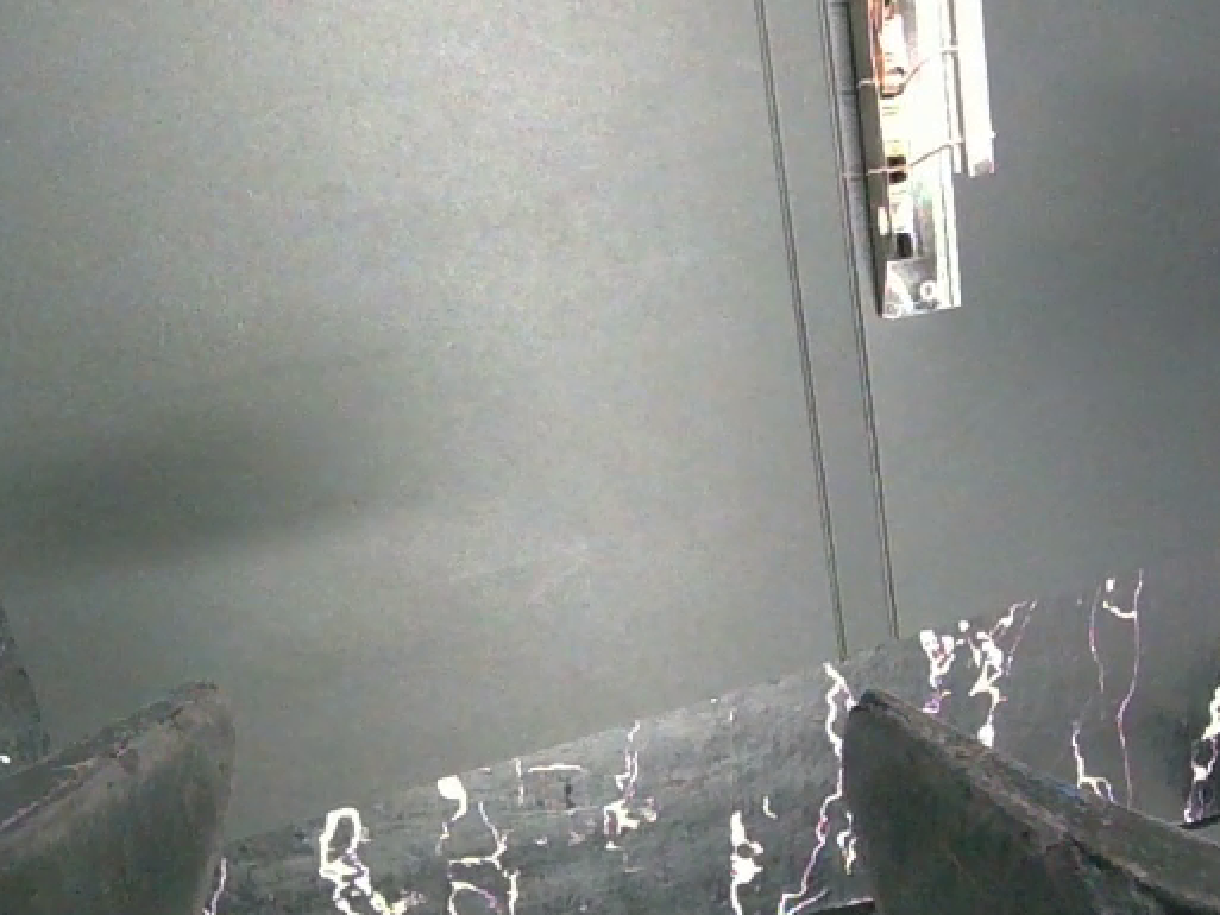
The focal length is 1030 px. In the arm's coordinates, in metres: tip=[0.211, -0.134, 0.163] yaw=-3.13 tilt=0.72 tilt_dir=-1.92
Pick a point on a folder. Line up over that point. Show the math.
Folder: at (467, 405)
Where the gripper would land: (389, 539)
Offset right in the image ≈ 0.022 m
Offset up in the image ≈ 0.037 m
Image right, in the arm's axes = (cos(yaw), sin(yaw)) = (cos(-3.13), sin(-3.13)) = (-1.000, -0.012)
Image up, in the arm's axes = (-sin(yaw), cos(yaw)) = (0.012, -1.000)
Move = offset right × image right + offset up × image up = 0.022 × (-1.000, -0.012) + 0.037 × (0.012, -1.000) = (-0.022, -0.037) m
New position = tip + move = (0.211, -0.134) + (-0.022, -0.037) = (0.189, -0.171) m
Distance to move = √((-0.022)² + (-0.037)²) = 0.043 m
Lined up before the move (within 0.02 m)? 0.043 ≥ 0.02, so no
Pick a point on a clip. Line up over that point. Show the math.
Clip: at (914, 167)
Where the gripper would land: (389, 539)
Offset right in the image ≈ 0.158 m
Offset up in the image ≈ 0.105 m
Image right, in the arm's axes = (cos(yaw), sin(yaw)) = (cos(-3.13), sin(-3.13)) = (-1.000, -0.012)
Image up, in the arm's axes = (-sin(yaw), cos(yaw)) = (0.012, -1.000)
Move = offset right × image right + offset up × image up = 0.158 × (-1.000, -0.012) + 0.105 × (0.012, -1.000) = (-0.157, -0.107) m
New position = tip + move = (0.211, -0.134) + (-0.157, -0.107) = (0.054, -0.241) m
Distance to move = √((-0.157)² + (-0.107)²) = 0.190 m
Lined up before the move (within 0.02 m)? 0.190 ≥ 0.02, so no
